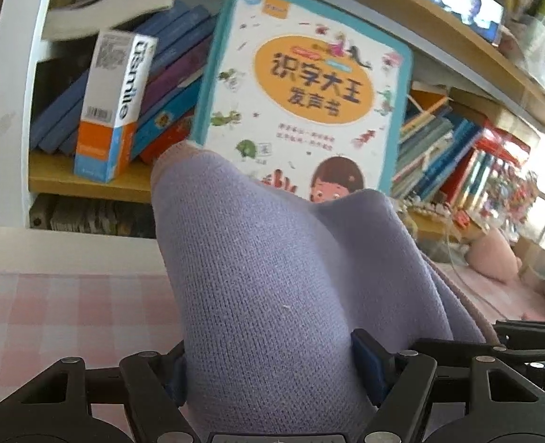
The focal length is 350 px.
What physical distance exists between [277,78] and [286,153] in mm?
78

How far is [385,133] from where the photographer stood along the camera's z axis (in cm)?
40.2

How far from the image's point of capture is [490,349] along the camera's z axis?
0.458ft

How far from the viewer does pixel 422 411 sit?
6.5cm

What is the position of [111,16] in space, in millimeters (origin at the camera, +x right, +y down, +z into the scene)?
(-148, -192, 264)

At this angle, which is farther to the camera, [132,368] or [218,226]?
[218,226]

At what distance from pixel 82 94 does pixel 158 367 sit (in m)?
0.33

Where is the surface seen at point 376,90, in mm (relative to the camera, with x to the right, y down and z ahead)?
(121, -156, 386)

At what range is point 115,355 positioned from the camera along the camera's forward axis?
0.20 metres

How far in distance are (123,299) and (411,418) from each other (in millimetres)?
233

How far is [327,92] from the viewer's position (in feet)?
1.19

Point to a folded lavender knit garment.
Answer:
(279, 284)

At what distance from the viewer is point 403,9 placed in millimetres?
365

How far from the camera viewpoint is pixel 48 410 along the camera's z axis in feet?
0.20

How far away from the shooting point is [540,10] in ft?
1.13

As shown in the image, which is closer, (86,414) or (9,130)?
(86,414)

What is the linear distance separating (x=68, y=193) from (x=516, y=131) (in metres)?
0.74
